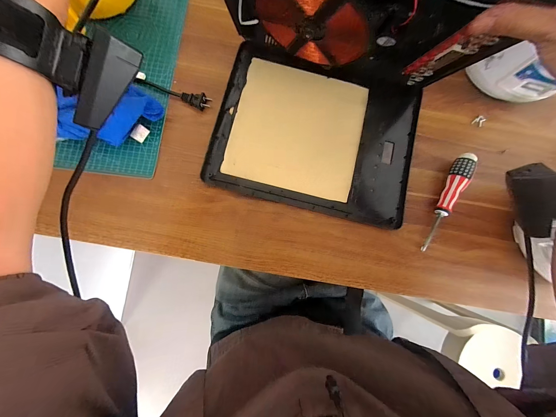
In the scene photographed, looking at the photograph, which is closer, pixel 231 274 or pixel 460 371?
pixel 460 371

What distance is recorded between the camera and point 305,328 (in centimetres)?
38.6

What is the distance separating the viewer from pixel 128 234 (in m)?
0.373

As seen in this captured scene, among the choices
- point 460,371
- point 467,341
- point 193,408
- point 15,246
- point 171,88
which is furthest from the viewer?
point 467,341

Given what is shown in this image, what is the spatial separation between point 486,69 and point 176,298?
4.253 feet

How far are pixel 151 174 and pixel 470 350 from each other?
867mm

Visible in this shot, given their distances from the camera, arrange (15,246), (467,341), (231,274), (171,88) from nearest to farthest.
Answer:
(15,246) → (171,88) → (231,274) → (467,341)

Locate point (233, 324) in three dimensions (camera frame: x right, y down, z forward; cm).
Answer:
(-9.1, 23.3, 47.1)

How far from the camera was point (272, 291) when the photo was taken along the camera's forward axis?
449mm

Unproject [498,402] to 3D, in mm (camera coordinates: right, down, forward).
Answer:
(173, 152, 183)

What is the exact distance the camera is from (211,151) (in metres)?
0.394

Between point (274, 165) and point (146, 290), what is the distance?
3.244 feet

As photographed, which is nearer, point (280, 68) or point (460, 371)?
point (460, 371)

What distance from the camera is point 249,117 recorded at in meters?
0.412

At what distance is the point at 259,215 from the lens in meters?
0.389

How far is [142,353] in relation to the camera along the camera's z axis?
1.019 m

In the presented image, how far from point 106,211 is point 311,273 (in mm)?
349

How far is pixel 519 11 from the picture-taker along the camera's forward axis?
187 mm

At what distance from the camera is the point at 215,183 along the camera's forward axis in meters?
0.390

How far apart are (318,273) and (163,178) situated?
11.78 inches

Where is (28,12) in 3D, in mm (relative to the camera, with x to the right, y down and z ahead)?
(-134, -106, 126)

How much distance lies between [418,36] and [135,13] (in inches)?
19.22

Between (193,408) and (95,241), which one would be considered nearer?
(193,408)
